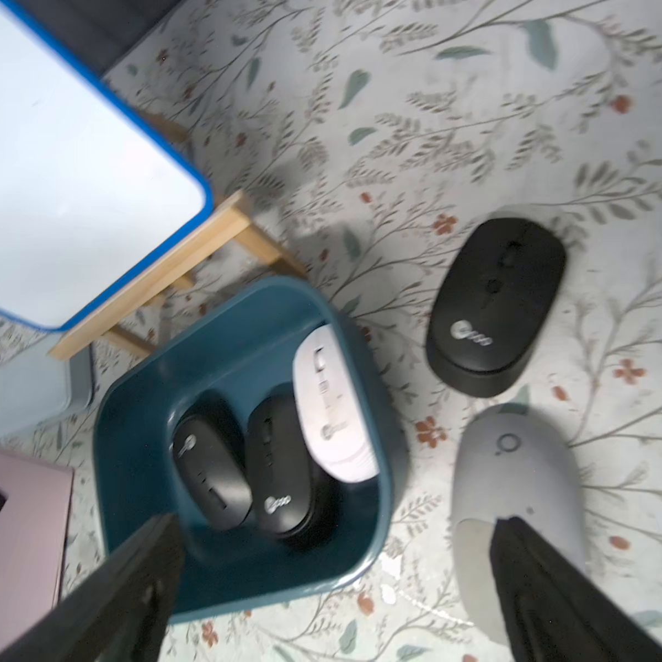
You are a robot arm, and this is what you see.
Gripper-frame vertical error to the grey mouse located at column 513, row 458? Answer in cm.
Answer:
5.3 centimeters down
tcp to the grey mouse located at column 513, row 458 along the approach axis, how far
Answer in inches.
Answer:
3.1 inches
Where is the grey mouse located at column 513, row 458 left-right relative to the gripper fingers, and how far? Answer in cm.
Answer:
8.6 centimeters right
